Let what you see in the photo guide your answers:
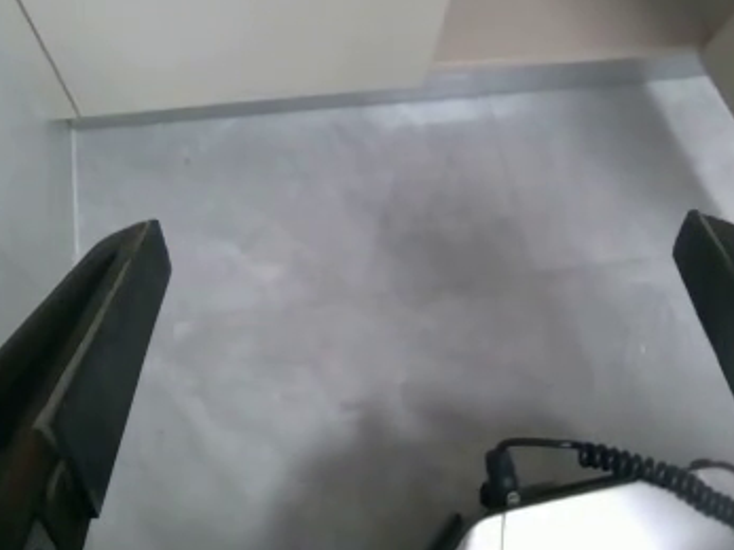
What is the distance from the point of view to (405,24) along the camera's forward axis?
0.717m

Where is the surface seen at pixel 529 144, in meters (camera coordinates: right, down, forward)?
(0.227, -0.181, 0.958)

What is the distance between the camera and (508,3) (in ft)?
2.823

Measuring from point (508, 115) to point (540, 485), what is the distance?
562 mm

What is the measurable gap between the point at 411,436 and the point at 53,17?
568mm

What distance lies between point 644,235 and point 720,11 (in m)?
0.294

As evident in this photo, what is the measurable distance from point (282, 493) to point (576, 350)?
1.310 ft

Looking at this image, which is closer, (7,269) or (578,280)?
(7,269)

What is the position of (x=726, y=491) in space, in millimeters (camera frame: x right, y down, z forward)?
(299, 180, 568)

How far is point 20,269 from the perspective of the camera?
0.624 m

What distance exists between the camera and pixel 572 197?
36.98 inches

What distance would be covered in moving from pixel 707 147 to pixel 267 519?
787 millimetres

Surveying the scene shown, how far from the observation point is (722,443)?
847 mm

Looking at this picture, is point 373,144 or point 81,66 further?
point 373,144

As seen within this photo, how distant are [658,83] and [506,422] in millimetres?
564

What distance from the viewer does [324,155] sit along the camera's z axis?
0.916m

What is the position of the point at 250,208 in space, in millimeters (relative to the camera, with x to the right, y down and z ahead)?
(-147, -85, 878)

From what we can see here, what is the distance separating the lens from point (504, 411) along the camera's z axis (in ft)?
2.727

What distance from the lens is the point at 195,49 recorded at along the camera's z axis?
0.692 meters

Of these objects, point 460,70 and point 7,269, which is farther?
point 460,70

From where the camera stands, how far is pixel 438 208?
911 millimetres
